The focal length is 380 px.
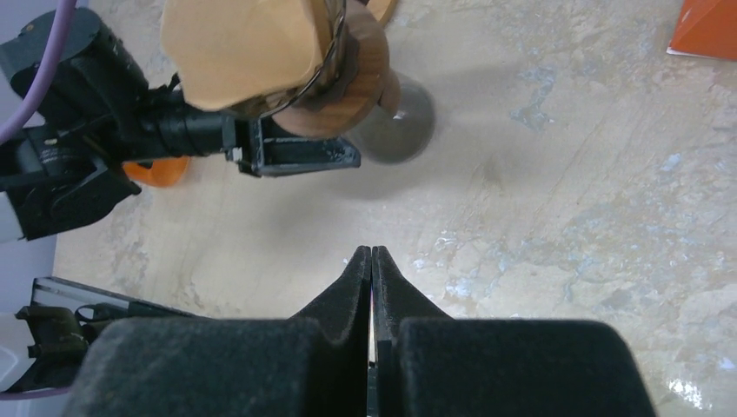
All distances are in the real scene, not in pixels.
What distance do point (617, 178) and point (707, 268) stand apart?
0.089m

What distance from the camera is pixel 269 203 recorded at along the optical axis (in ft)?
1.486

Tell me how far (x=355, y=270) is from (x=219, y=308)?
1.386 feet

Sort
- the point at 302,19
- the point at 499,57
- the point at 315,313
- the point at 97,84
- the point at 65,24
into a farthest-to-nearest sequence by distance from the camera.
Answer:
the point at 499,57
the point at 97,84
the point at 65,24
the point at 302,19
the point at 315,313

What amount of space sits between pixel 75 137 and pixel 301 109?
171mm

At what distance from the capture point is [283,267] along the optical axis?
1.435 feet

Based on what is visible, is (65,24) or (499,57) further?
(499,57)

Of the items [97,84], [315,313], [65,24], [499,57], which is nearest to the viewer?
[315,313]

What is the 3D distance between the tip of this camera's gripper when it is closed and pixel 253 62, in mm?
111

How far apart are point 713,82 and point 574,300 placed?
195mm

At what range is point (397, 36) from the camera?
397 millimetres

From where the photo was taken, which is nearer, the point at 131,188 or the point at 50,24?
the point at 50,24

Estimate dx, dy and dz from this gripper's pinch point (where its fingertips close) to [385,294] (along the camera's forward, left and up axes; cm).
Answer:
(-5.6, -0.4, -0.5)

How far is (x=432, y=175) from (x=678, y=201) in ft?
0.646

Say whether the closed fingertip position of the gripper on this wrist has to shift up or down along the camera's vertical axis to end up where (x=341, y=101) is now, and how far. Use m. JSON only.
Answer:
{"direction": "up", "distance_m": 0.086}

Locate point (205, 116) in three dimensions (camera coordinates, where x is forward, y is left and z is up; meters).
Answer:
(0.293, 0.133, 0.076)

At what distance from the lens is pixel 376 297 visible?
0.312 ft

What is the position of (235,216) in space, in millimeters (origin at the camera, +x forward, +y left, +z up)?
(476, 176, -3)

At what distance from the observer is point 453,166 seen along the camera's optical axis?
1.185 ft

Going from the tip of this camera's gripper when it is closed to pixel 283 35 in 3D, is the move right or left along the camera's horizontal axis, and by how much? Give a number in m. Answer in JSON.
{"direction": "left", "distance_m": 0.043}

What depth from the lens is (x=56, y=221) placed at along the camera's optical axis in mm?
286

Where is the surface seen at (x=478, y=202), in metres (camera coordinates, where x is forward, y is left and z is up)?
(0.349, -0.095, 0.011)

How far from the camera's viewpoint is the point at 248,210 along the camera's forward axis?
1.535 feet

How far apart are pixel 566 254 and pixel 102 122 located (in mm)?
373

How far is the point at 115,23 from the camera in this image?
0.626 meters

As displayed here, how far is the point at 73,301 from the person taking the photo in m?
0.607

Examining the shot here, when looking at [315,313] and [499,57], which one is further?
[499,57]
